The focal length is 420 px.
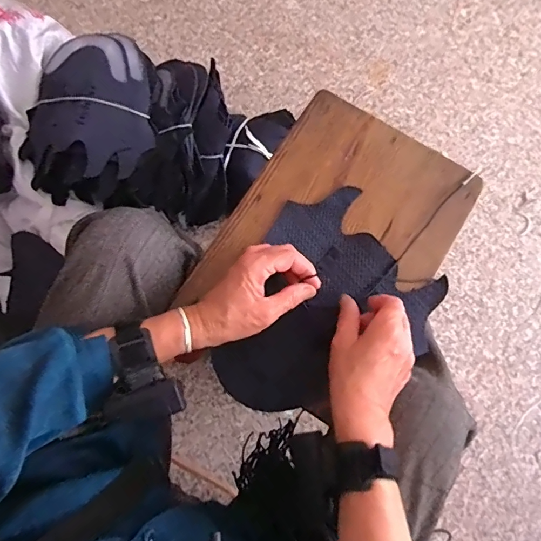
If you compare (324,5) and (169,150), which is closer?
(169,150)

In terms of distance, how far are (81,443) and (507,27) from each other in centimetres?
122.8

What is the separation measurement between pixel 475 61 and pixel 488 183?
308 mm

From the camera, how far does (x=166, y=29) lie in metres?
1.000

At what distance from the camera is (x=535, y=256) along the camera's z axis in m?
0.900

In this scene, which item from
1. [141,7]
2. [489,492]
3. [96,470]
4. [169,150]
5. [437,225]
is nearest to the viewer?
[96,470]

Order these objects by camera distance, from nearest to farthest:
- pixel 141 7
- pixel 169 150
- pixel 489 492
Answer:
1. pixel 169 150
2. pixel 489 492
3. pixel 141 7

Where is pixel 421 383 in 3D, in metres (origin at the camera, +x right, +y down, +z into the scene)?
(0.151, 0.113, 0.425)

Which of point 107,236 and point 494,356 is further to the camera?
point 494,356

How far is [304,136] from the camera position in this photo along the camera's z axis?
507 millimetres

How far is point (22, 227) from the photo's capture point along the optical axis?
74.8 centimetres

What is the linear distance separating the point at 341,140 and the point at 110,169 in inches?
14.38

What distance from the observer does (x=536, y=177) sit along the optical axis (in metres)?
0.939

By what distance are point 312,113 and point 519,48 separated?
0.806 m

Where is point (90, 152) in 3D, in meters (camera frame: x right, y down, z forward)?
(-0.274, -0.180, 0.646)

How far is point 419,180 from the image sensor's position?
49.8 centimetres

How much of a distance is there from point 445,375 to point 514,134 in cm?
76.0

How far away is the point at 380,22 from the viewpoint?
1.015 meters

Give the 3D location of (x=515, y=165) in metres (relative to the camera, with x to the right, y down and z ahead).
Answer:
(0.546, -0.234, 0.945)

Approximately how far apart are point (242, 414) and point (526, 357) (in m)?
0.581

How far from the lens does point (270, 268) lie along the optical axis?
39.9 cm

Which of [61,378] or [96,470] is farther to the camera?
[96,470]

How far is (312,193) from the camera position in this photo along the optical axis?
19.34 inches
